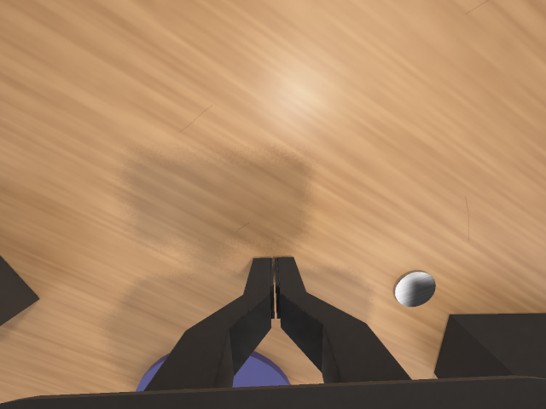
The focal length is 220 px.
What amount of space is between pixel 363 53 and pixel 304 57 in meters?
0.025

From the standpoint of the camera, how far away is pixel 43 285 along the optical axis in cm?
11.4

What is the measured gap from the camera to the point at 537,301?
126 mm

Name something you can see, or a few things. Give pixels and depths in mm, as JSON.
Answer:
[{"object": "coin", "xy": [414, 288], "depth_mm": 119}, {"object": "box", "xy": [493, 346], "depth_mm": 106}]

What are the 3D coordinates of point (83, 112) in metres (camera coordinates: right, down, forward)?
(-0.080, -0.039, 0.093)

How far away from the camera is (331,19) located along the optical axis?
86 mm

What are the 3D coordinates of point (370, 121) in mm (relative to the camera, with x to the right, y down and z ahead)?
(43, -37, 97)

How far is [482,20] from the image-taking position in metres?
0.088

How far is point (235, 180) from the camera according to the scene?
102 millimetres

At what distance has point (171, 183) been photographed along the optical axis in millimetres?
102

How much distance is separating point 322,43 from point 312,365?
0.554ft

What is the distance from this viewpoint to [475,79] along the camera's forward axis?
0.308 feet

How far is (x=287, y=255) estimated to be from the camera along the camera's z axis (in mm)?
113
